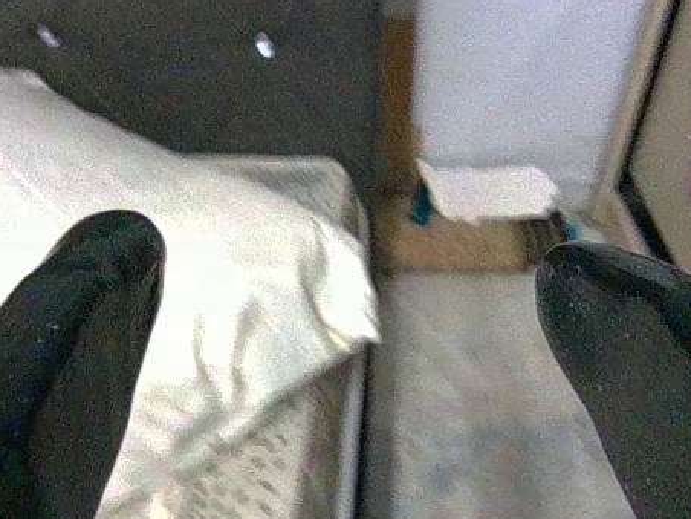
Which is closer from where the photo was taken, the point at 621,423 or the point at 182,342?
the point at 621,423

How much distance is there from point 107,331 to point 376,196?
0.781 meters

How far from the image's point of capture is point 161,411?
0.418m

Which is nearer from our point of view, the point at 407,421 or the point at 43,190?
the point at 43,190

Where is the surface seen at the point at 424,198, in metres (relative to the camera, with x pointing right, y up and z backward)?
(0.149, 0.117, -1.187)

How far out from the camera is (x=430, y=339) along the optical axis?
1036mm

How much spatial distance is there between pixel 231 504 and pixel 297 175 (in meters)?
0.422

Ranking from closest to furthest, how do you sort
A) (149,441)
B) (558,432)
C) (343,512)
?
(149,441), (343,512), (558,432)

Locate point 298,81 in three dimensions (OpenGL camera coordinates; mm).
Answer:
(-56, 214, -737)

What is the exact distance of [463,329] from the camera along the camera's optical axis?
1.055m

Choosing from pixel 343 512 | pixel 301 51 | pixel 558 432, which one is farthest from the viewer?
pixel 558 432

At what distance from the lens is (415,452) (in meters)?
0.899

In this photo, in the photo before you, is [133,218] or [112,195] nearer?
[133,218]

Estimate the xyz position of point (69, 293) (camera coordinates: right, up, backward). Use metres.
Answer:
(-0.032, -0.004, -0.071)

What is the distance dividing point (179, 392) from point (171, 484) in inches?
2.97

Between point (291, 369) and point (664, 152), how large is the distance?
0.839 m

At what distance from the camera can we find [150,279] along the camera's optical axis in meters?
0.097

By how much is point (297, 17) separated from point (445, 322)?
1.907 feet

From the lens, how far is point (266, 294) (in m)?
0.451

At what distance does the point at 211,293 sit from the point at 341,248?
11.7 cm

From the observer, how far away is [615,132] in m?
1.171

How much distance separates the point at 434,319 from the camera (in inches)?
42.12

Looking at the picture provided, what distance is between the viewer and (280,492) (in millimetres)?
470
